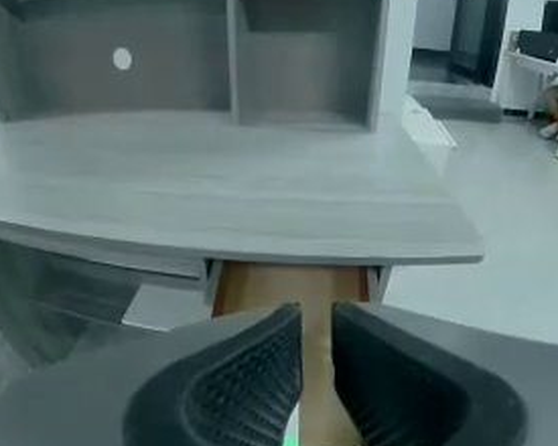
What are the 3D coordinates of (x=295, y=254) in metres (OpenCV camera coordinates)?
(0.015, 0.029, 0.285)

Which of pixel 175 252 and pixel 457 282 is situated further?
pixel 457 282

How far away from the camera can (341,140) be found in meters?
0.493

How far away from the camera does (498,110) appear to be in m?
2.678

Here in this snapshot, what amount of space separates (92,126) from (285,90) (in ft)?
1.362

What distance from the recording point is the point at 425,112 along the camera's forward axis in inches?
45.80

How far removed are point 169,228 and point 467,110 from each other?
3.384m

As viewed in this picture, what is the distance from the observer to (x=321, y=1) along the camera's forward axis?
1.607 ft

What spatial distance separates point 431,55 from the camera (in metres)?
3.367

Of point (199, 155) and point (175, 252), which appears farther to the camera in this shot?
point (199, 155)

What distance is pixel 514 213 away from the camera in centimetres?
149.7

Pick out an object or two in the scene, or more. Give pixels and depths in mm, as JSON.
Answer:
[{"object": "drawer", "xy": [289, 290], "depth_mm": 415}, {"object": "desk", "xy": [181, 181], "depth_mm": 392}]

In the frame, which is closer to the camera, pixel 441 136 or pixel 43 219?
pixel 43 219

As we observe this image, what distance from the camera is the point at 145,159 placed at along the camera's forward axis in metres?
0.445

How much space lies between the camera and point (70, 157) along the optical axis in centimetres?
45.4

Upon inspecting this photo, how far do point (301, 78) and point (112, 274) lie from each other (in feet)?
2.399

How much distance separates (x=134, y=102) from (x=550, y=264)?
1.797 metres

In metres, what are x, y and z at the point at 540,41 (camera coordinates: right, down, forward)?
(2.519, -1.636, 1.976)
